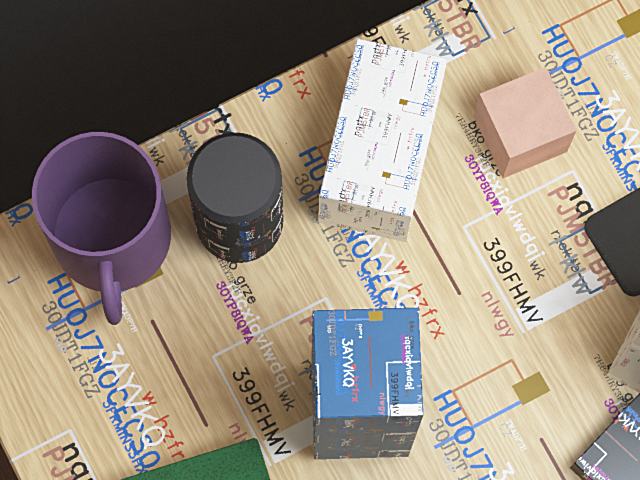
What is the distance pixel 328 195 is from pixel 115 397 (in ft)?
0.716

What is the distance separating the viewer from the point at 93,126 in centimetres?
219.9

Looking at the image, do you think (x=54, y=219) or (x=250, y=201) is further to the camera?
(x=54, y=219)

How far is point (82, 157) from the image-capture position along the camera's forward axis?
142.7 cm

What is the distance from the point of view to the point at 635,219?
1.483 metres

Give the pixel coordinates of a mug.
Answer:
[103,214]

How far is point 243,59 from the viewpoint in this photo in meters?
2.245

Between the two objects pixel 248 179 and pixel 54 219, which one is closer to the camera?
pixel 248 179

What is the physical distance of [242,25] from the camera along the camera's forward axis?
2.143 m

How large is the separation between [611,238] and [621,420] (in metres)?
0.141

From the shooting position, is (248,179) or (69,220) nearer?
(248,179)

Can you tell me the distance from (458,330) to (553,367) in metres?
0.075

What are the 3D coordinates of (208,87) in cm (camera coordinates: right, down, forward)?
(-12.8, -17.5, 227.3)

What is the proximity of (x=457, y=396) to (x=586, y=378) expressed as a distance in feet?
0.316

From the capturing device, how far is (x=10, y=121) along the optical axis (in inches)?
81.04

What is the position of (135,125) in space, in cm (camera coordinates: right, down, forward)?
(-21.1, -13.1, 226.7)

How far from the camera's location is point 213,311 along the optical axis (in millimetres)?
1471

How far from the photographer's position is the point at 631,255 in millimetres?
1476
